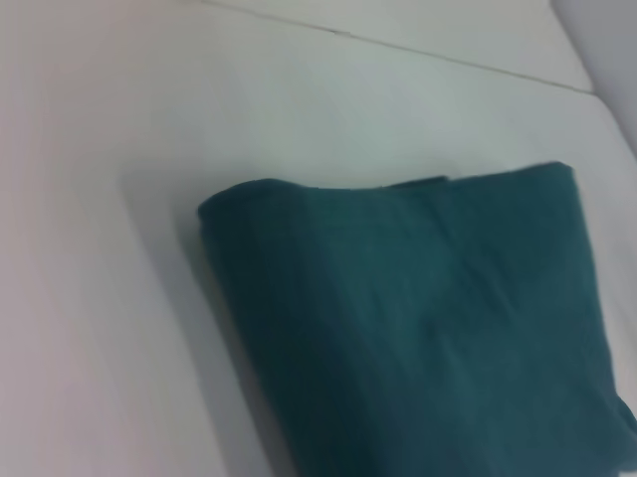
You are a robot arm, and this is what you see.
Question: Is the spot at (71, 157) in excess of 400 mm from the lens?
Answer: No.

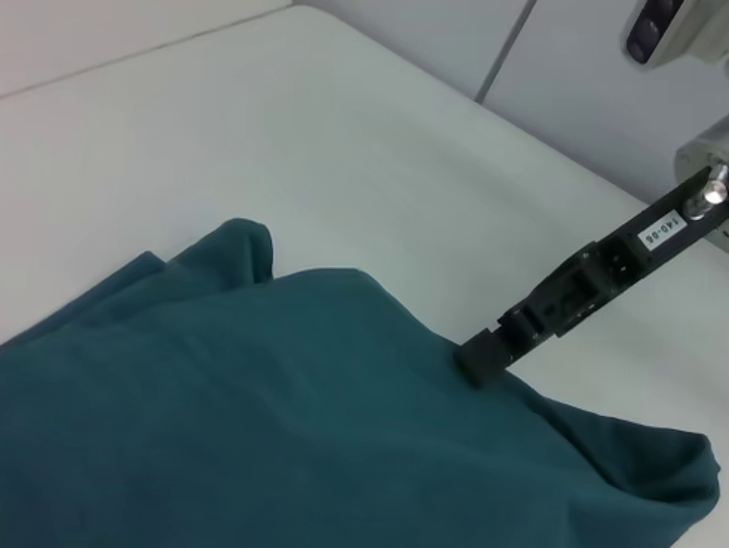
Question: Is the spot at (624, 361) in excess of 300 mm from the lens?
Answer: Yes.

